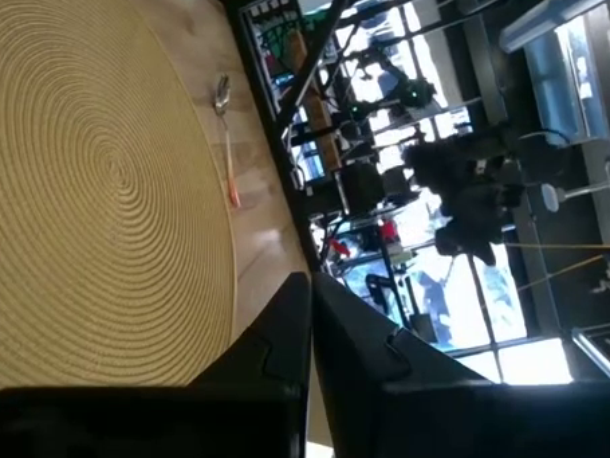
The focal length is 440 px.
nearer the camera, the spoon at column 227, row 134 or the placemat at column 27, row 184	the placemat
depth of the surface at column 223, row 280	16.3 inches
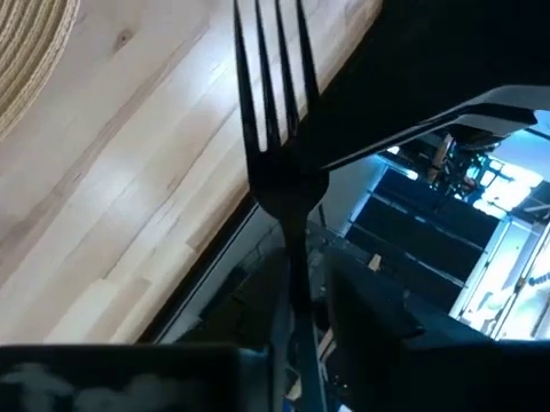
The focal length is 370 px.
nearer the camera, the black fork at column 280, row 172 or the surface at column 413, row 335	the surface at column 413, row 335
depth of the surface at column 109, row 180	11.5 inches
